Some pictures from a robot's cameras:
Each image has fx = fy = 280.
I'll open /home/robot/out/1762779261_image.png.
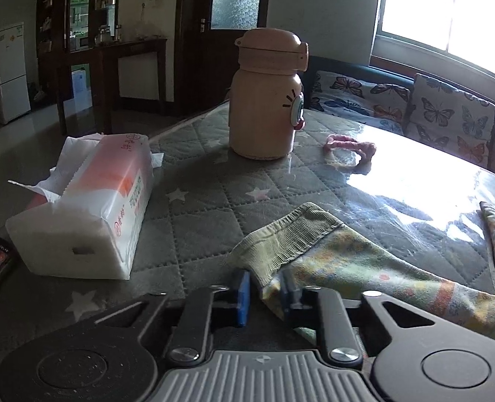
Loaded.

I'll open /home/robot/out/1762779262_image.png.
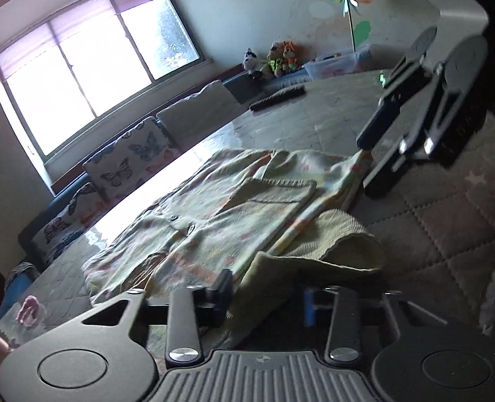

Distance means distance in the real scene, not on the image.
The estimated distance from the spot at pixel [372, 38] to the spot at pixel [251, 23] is 113.8 cm.
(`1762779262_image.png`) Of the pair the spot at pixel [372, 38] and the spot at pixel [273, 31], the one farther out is the spot at pixel [273, 31].
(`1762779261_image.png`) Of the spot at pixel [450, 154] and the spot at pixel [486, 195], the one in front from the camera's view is the spot at pixel [486, 195].
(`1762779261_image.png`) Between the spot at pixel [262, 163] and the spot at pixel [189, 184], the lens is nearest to the spot at pixel [189, 184].
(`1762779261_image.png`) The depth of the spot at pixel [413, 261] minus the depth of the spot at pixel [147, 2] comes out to -179.8 cm.
